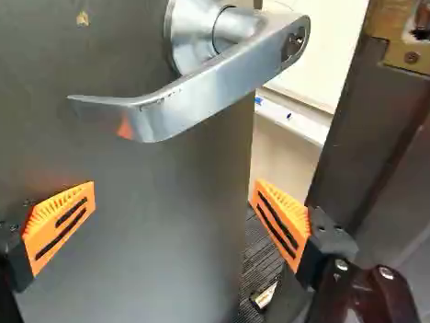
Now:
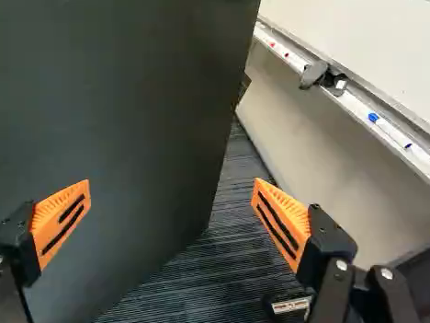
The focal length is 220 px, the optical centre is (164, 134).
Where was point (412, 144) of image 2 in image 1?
[291, 113]
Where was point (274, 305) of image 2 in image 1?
[257, 300]
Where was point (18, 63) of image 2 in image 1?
out of view
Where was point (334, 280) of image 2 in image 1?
on the gripper
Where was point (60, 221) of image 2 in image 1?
on the gripper
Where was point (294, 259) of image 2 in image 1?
on the gripper
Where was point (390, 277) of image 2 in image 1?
on the gripper
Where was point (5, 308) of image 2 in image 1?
on the gripper
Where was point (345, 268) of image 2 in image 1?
on the gripper
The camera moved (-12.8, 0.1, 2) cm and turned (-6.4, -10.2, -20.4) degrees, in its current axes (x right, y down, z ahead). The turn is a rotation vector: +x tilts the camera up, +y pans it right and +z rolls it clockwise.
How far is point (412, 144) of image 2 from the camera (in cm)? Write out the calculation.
Same point in image 1: (291, 113)
Lens distortion: too large to triangulate
Estimated depth ≈ 48.8 cm
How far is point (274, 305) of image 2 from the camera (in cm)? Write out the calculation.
Same point in image 1: (257, 300)
Lens distortion: small
Corrected for the turn = (257, 300) rotated by (6.4, 10.2, 20.4) degrees = (235, 302)
Disparity in x = 235 - 274 = -39 px
Pixels from centre = 235 - 164 = 71 px
Depth = (focal length * move right - pixels from centre * move ahead) / disparity = (220 * (-12.8) - 71 * 2) / (-39) = (-2816 - 142) / (-39) = -2958 / (-39) = 75.8 cm
